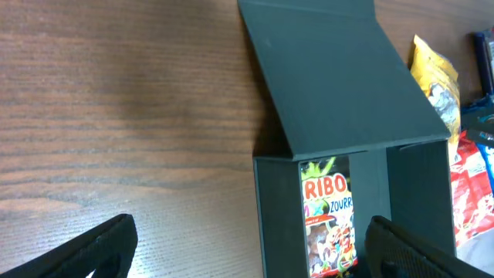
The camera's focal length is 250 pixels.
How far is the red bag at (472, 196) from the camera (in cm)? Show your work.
Actual span ≈ 14.7 cm
Edge pixels: (469, 139), (475, 235)
Apparent span = √((475 − 469)² + (235 − 139)²) = 96 px
Distance = focal length × actual span / apparent span = 250 × 14.7 / 96 = 38.3 cm
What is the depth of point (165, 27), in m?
0.237
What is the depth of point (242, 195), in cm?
26.3
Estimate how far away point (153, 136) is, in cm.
23.0
